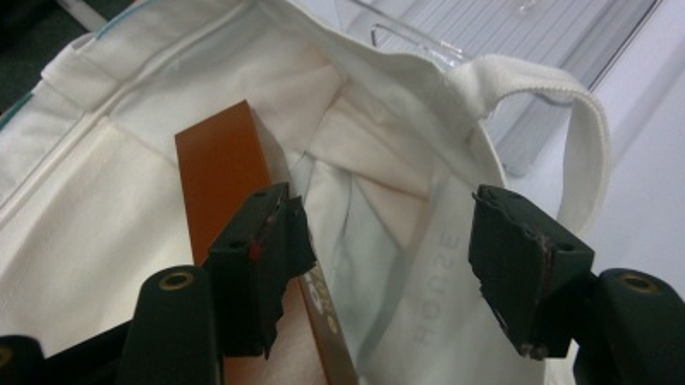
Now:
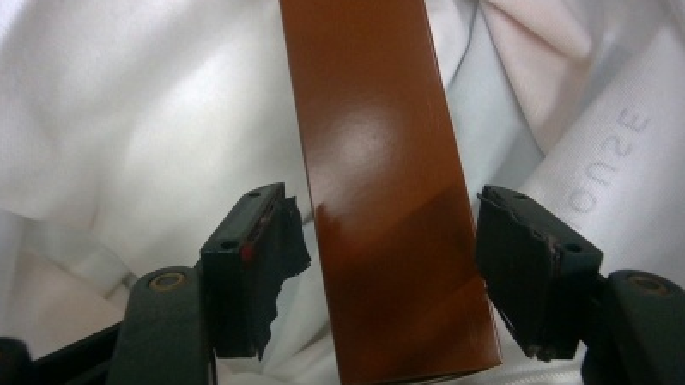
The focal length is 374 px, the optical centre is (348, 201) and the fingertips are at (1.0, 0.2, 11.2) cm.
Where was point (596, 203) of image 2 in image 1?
[440, 309]
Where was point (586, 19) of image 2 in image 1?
[422, 168]
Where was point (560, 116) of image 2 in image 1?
[419, 240]
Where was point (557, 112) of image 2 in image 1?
[415, 238]
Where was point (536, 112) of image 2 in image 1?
[405, 240]
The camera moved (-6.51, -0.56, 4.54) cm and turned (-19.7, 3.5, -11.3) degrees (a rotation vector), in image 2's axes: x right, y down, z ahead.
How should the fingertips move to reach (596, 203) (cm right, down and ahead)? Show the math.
Same point in image 1: (440, 309)
Lens distortion: small
Without the rotation = (440, 309) rotated by (19.7, -3.5, 11.3) degrees = (403, 191)
Parallax in x = 403 - 596 = -193 px
Pixels from centre = 403 - 348 = 55 px
Depth = (focal length * move right - pixels from centre * move ahead) / parallax = (374 * (-6.51) - 55 * 4.54) / (-193) = (-2434.74 - 249.7) / (-193) = -2684.44 / (-193) = 13.9 cm
Right of the camera = (x - centre x) * depth / focal length = (596 - 348) * 13.9 / 374 = 9.2 cm
Down from the camera = (y - centre y) * depth / focal length = (203 - 201) * 13.9 / 374 = 0.1 cm
Offset = (right, down, depth) - fingertips = (9.2, 0.1, 13.9) - (1.0, 0.2, 11.2) = (8.2, -0.1, 2.7) cm
Between the fingers? no
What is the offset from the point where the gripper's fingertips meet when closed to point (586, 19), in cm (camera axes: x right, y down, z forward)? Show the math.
Same point in image 1: (422, 168)
Lens distortion: small
Without the rotation = (422, 168) rotated by (19.7, -3.5, 11.3) degrees = (423, 46)
Parallax in x = 423 - 586 = -163 px
Pixels from centre = 423 - 348 = 75 px
Depth = (focal length * move right - pixels from centre * move ahead) / parallax = (374 * (-6.51) - 75 * 4.54) / (-163) = (-2434.74 - 340.5) / (-163) = -2775.24 / (-163) = 17.0 cm
Right of the camera ≈ 10.9 cm
Down from the camera ≈ -8.4 cm
Offset = (right, down, depth) - fingertips = (10.9, -8.4, 17.0) - (1.0, 0.2, 11.2) = (9.9, -8.6, 5.8) cm
Between the fingers? no
